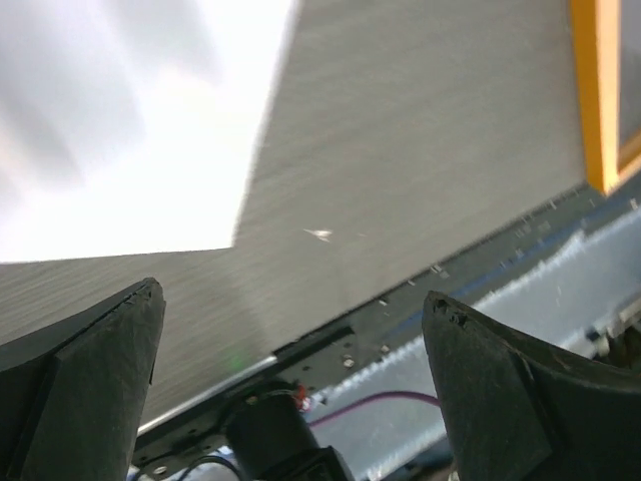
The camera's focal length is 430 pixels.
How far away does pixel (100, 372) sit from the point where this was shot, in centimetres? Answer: 9.7 cm
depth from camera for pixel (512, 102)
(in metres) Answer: 0.289 m
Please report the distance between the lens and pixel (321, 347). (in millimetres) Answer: 355 mm
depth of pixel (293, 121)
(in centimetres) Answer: 21.0 cm
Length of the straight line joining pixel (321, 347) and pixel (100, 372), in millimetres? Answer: 269 mm
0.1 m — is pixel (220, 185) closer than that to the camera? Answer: no
